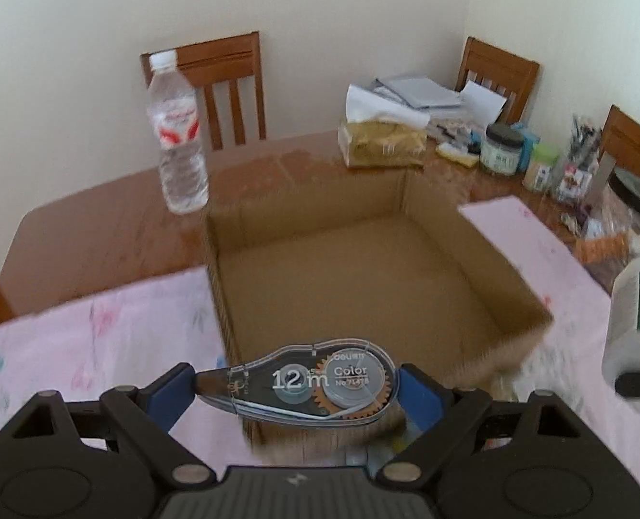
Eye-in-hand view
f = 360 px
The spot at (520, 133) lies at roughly 0.54 metres from the camera.
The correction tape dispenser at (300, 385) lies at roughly 0.13 metres from the camera.
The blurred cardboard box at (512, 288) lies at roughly 0.29 metres from the camera.
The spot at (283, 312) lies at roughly 0.33 metres from the camera.
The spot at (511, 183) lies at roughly 0.56 metres from the camera.
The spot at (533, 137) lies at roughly 0.55 metres from the camera.
